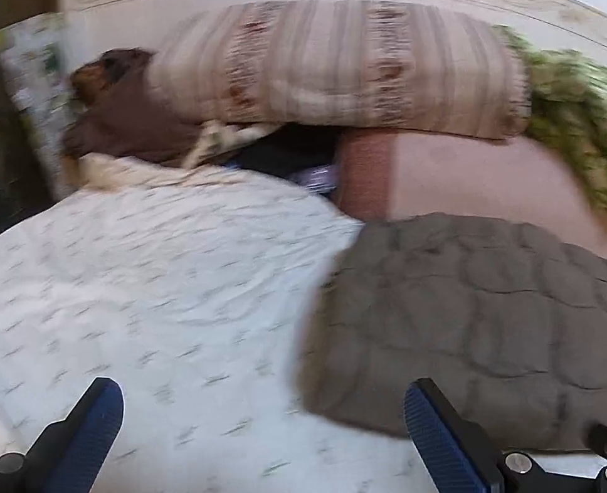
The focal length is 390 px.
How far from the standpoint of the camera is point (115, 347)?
363mm

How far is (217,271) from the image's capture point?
0.515 meters

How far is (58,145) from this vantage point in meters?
0.859

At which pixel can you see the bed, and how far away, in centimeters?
[155, 308], 43.1 centimeters

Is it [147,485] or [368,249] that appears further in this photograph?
[368,249]

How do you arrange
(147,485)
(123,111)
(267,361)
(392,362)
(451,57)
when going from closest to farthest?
1. (147,485)
2. (392,362)
3. (267,361)
4. (451,57)
5. (123,111)

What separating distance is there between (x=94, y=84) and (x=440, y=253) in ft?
2.753

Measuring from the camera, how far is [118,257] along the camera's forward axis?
528 millimetres

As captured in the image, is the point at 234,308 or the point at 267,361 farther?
the point at 234,308

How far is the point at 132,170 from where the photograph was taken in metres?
0.668

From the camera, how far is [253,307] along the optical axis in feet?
1.493

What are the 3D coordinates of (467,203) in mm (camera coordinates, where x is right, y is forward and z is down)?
(309, 678, -84)

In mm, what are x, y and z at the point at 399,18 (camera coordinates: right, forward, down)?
(213, 700, -483)

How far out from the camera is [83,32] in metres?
0.921

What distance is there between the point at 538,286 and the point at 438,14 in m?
0.653

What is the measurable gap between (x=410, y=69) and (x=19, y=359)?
2.406 feet

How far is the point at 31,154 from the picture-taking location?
85.6 cm

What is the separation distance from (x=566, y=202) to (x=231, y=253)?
650mm
